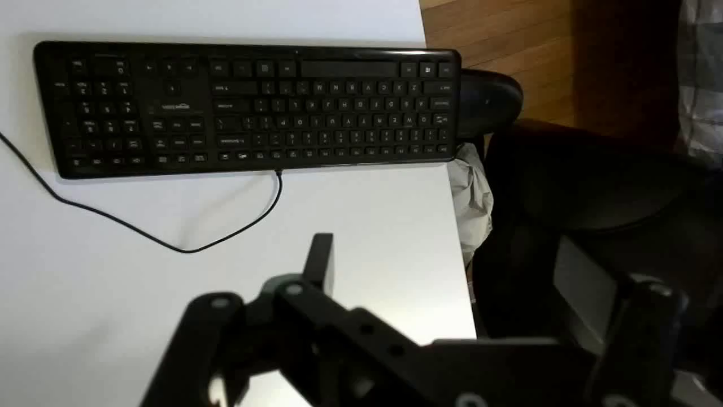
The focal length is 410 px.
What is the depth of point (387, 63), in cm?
48.2
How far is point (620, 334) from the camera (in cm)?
9.0
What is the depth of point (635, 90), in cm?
149.2
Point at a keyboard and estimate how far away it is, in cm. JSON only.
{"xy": [249, 111], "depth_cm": 46.3}
